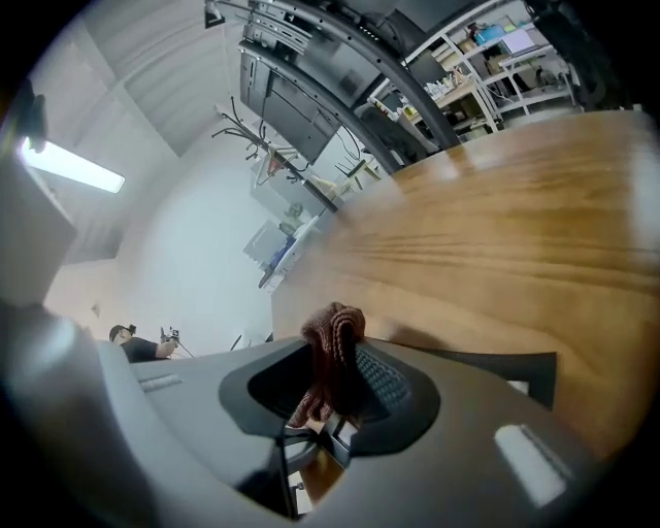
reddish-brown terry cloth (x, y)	(x=332, y=356)
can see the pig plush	N
